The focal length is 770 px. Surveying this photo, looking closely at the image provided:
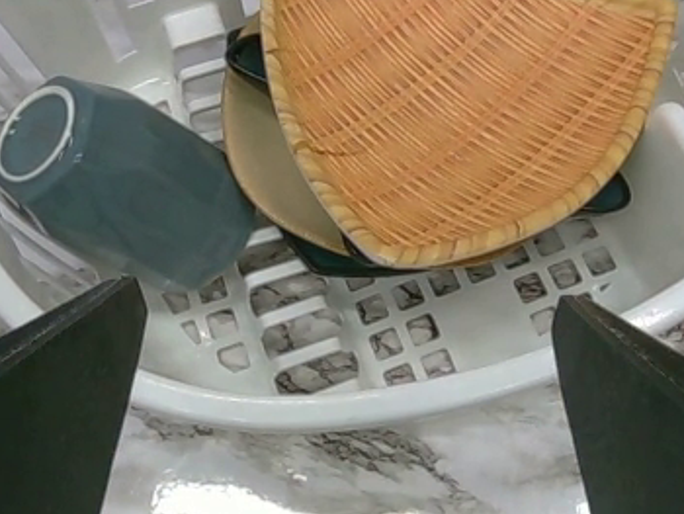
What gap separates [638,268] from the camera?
1.388 ft

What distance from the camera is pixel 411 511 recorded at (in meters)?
0.395

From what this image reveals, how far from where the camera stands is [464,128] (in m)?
0.400

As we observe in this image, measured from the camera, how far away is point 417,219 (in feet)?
1.148

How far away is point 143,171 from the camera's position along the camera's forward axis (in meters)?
0.344

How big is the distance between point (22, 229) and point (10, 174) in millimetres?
39

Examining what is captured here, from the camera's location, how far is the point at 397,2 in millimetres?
424

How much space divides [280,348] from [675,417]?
1.139 feet

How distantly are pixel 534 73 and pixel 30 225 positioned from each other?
27.0cm

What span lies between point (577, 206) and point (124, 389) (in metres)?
0.259

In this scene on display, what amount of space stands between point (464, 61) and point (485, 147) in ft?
0.194

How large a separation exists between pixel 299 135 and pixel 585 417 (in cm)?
25.4

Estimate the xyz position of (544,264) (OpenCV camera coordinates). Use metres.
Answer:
(0.116, 0.004, 0.436)

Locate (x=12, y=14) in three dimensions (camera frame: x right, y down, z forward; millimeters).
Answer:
(-170, -125, 393)

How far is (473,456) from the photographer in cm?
40.3

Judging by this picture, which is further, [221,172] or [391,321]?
[391,321]

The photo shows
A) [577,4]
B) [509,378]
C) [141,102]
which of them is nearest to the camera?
[509,378]

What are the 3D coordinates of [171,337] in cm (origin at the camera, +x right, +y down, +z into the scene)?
(-9.5, 4.4, 43.2)

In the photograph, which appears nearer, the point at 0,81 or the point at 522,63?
the point at 0,81

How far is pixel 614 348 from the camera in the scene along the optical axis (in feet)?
0.367

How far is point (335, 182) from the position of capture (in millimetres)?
349

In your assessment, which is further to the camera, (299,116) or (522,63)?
(522,63)

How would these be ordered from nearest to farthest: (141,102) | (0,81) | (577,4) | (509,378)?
(509,378) < (141,102) < (0,81) < (577,4)
